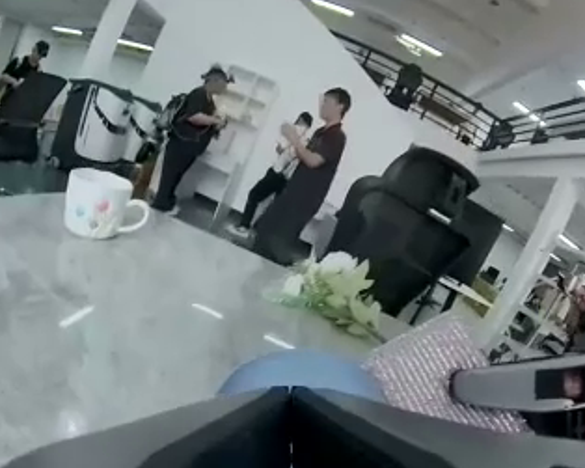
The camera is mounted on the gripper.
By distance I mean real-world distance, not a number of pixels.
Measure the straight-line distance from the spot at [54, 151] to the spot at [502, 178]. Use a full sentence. The segment joining the spot at [54, 151] and the spot at [502, 178] has a length of 639 cm.
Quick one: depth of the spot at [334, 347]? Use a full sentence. The spot at [334, 347] appears at a camera distance of 40 cm.
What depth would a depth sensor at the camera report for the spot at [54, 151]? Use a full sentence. From the viewpoint of this photo, the spot at [54, 151] is 260 cm away.
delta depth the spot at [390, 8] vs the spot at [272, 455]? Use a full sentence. Subtracting the depth of the spot at [272, 455] from that of the spot at [390, 8] gives 427 cm.
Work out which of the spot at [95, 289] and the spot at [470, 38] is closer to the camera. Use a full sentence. Of the spot at [95, 289] and the spot at [470, 38], the one in front from the camera's view is the spot at [95, 289].
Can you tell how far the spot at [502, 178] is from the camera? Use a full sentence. By my estimate, the spot at [502, 178] is 409 cm from the camera.
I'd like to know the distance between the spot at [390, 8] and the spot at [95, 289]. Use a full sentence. As the crow flies, the spot at [390, 8] to the spot at [95, 289] is 625 cm.
